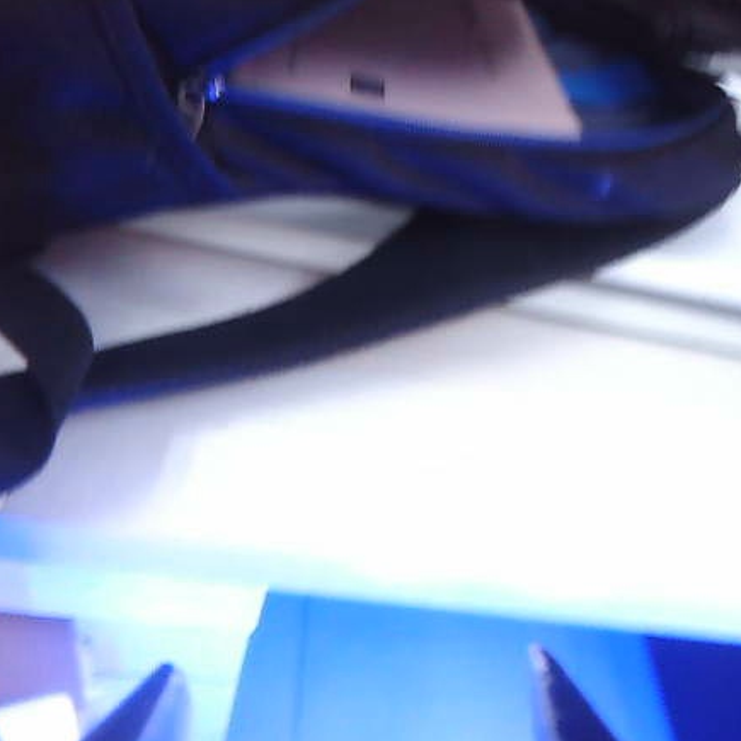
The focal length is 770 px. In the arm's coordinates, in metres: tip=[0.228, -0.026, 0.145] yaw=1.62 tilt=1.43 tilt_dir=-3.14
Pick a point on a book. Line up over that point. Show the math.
Book: pixel (411, 58)
Going straight down, the gripper lands: below the picture
Error right in the picture ~ 0.001 m
Error up in the picture ~ 0.329 m
Picture right, in the arm's axes = (cos(yaw), sin(yaw)) = (cos(1.62), sin(1.62)) = (-0.049, 0.999)
Picture up, in the arm's axes = (-sin(yaw), cos(yaw)) = (-0.999, -0.049)
Move = error right * picture right + error up * picture up = 0.001 * (-0.049, 0.999) + 0.329 * (-0.999, -0.049) = (-0.329, -0.015) m
Target = tip + move = (0.228, -0.026) + (-0.329, -0.015) = (-0.101, -0.041) m
Distance to move = sqrt((-0.329)**2 + (-0.015)**2) = 0.329 m
Lined up already (within 0.02 m)? 0.329 >= 0.02, so no
